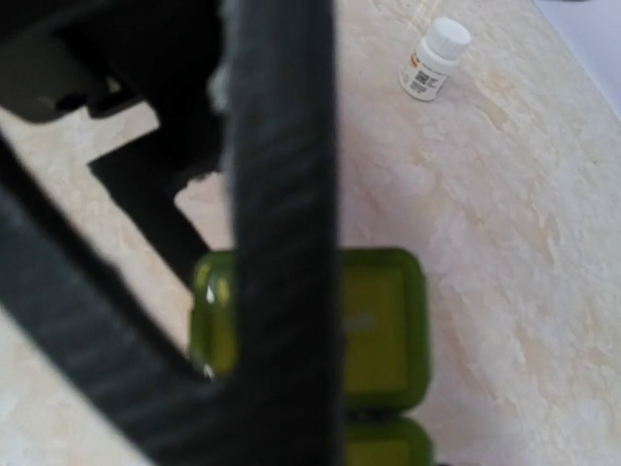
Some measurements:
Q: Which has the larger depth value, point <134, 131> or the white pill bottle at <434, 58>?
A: white pill bottle at <434, 58>
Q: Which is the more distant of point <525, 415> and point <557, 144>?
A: point <557, 144>
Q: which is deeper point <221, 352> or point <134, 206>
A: point <134, 206>
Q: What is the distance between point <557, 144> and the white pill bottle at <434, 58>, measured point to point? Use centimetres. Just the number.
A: 15.1
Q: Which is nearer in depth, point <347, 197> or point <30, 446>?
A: point <30, 446>
